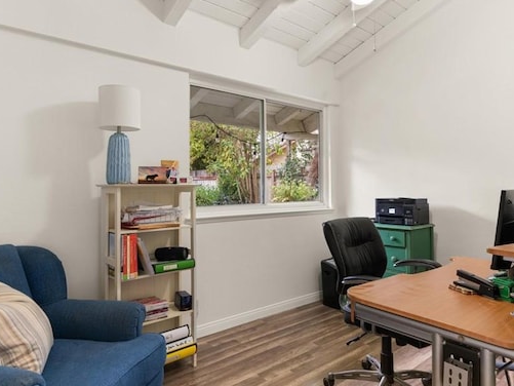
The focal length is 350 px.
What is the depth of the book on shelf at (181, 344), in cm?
235.7
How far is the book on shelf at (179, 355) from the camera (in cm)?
231.9
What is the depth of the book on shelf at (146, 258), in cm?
226.8
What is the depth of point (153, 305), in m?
2.38
